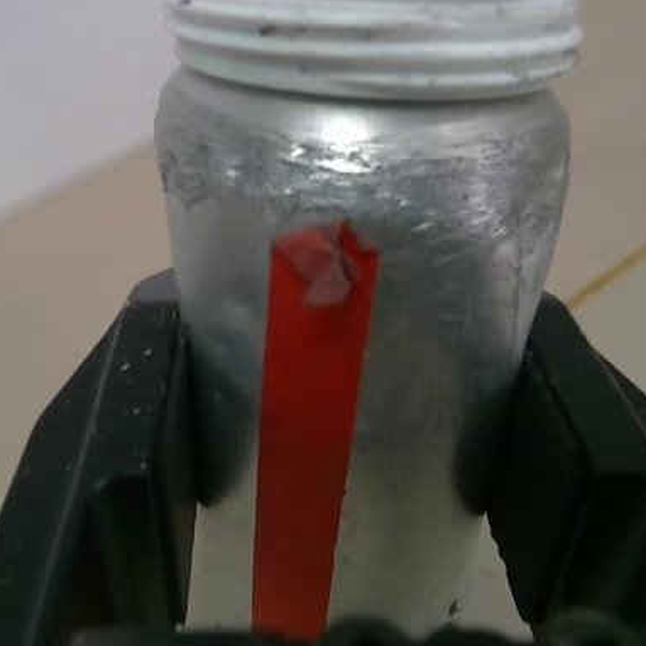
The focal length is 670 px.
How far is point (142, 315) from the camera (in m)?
0.075
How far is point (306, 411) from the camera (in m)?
0.063
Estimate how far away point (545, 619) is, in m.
0.067
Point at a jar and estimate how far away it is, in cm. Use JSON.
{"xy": [364, 256], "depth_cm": 5.8}
